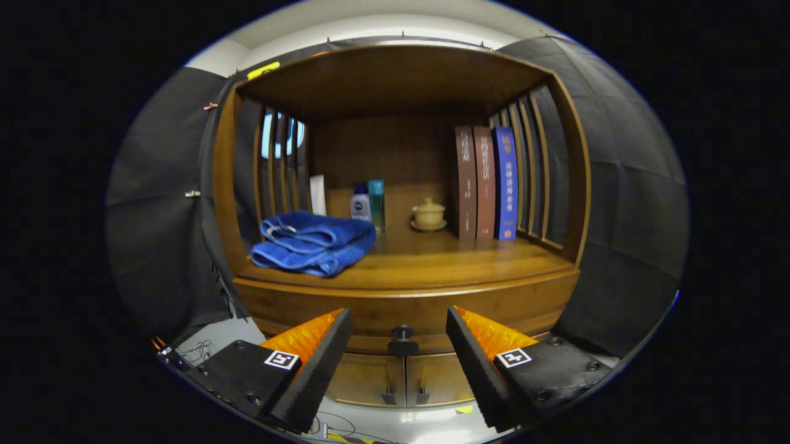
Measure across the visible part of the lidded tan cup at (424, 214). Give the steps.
Actual size ≈ 7.3 cm
Edges: (412, 214), (443, 214)
Size in the image = 443 - 412 = 31 px
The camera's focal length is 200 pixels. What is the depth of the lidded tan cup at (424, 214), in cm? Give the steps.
Distance = focal length × actual size / size in the image = 200 × 7.3 / 31 = 47.1 cm
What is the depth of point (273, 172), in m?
0.349
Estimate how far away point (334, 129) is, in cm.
50.6
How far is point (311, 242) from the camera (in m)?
0.290
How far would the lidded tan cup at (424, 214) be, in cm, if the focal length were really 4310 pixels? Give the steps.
Distance = focal length × actual size / size in the image = 4310 × 7.3 / 31 = 1014.9 cm
